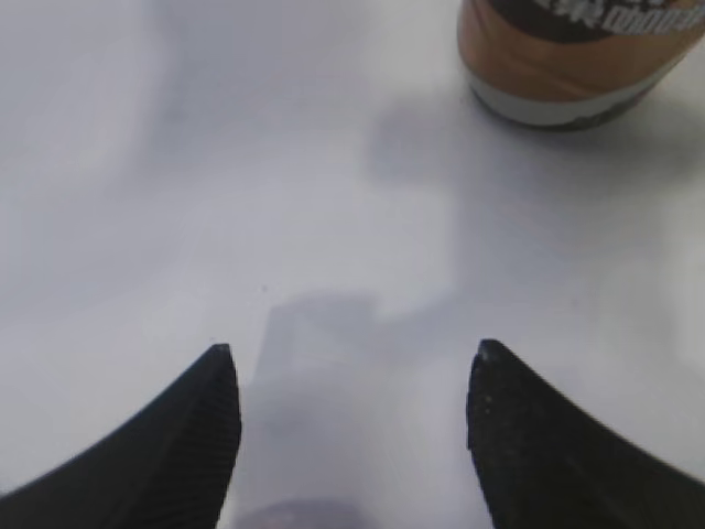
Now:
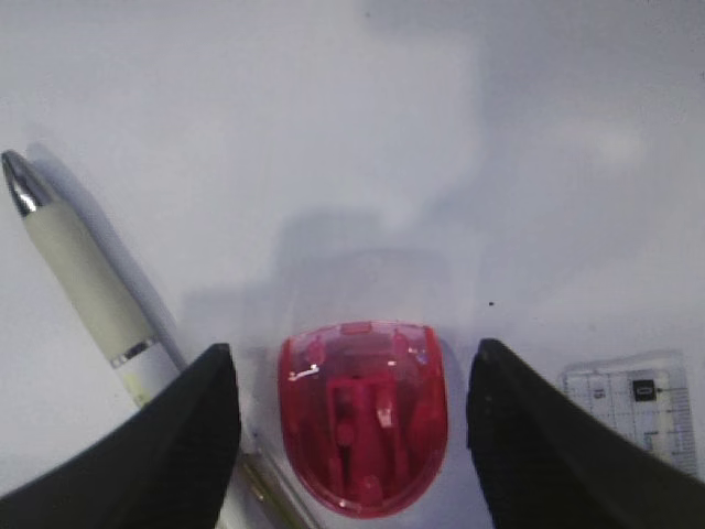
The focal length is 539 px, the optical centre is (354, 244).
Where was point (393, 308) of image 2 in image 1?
out of view
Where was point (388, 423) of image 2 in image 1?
out of view
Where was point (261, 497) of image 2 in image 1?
out of view
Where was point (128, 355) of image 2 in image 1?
out of view
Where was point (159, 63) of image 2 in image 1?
[80, 355]
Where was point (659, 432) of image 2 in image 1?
out of view
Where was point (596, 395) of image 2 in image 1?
out of view
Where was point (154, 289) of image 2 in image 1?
out of view
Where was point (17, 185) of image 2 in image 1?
out of view
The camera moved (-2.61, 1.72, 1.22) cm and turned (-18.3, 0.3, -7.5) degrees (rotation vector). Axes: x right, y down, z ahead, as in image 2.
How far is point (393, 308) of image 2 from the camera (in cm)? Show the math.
Same point in image 1: out of view, so can't triangulate
Estimated depth ~ 13.4 cm
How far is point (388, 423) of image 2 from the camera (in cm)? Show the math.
Same point in image 1: out of view, so can't triangulate
Estimated depth ~ 12.1 cm
